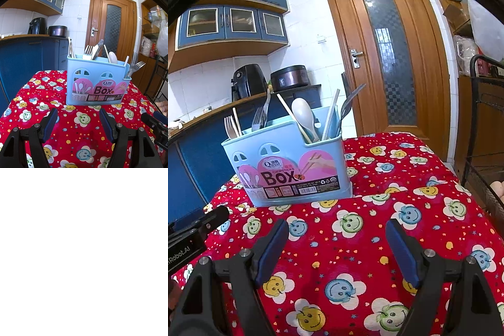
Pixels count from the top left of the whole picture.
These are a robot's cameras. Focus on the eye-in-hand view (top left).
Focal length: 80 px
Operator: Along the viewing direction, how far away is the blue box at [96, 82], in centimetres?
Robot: 19.3 cm
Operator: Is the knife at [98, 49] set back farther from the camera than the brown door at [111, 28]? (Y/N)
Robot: N
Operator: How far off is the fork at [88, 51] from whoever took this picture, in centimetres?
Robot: 21.3 cm
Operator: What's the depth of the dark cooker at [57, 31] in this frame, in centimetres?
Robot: 93.4 cm
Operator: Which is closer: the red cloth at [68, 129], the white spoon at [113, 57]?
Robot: the red cloth
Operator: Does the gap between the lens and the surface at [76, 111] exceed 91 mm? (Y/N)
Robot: Y
